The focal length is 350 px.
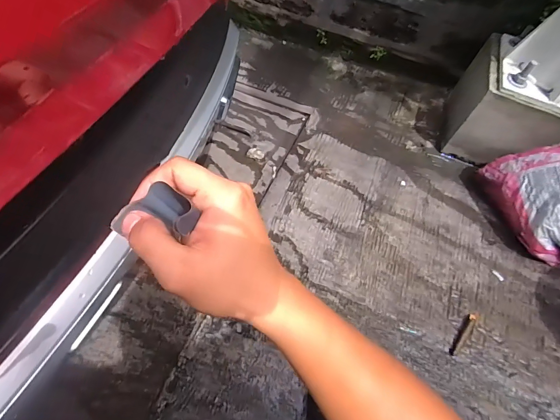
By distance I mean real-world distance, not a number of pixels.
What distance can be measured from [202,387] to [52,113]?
0.832 meters

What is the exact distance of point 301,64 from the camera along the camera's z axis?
4.918 feet

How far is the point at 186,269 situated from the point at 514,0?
1445 millimetres

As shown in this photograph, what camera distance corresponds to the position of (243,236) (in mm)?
235

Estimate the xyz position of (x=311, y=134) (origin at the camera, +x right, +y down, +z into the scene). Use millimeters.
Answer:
(117, -286, 1291)

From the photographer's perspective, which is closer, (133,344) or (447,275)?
(133,344)

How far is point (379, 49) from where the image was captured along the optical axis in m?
1.428

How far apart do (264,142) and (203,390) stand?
0.805 meters

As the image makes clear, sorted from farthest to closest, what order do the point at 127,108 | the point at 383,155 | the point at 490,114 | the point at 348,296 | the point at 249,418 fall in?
the point at 383,155 > the point at 490,114 > the point at 348,296 > the point at 249,418 > the point at 127,108

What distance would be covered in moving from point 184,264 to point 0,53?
0.462 feet

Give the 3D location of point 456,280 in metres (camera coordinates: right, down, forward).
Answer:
(0.504, 0.198, 1.022)

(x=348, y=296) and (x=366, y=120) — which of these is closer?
(x=348, y=296)

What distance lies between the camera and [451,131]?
121.1cm

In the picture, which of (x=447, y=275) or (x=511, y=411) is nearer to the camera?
(x=511, y=411)

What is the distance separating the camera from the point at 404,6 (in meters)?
1.254

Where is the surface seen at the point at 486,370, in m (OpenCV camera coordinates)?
(0.518, 0.399, 0.915)

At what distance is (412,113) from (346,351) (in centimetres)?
129.8

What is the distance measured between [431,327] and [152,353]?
28.19 inches

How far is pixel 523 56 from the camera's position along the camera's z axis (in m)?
1.025

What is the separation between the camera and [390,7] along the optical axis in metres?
1.289

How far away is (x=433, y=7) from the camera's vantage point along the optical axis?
1222 millimetres

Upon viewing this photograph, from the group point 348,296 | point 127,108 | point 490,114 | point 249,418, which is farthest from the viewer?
point 490,114

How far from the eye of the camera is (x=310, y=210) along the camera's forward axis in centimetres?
112.5
